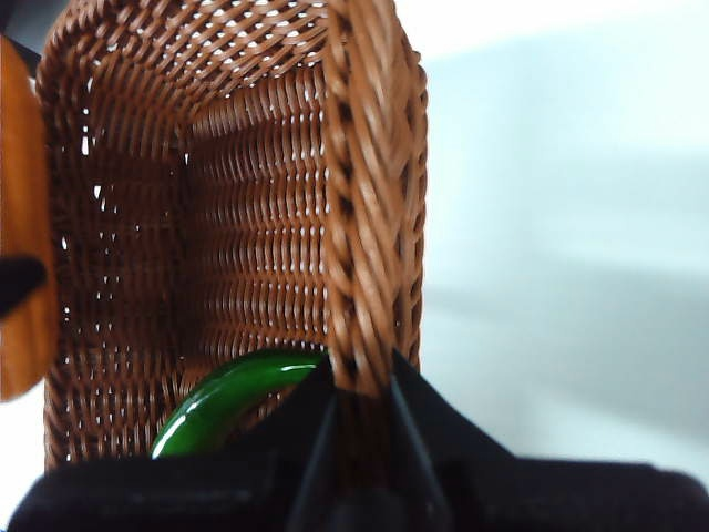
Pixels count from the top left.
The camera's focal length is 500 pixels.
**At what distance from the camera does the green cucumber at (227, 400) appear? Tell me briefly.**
Roughly 18.6 cm.

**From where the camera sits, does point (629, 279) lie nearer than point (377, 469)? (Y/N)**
N

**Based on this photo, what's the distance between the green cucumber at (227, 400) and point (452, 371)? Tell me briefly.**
Around 13.3 cm.

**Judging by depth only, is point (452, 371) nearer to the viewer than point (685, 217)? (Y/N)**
N

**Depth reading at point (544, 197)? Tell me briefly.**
Somewhere near 26.9 cm.

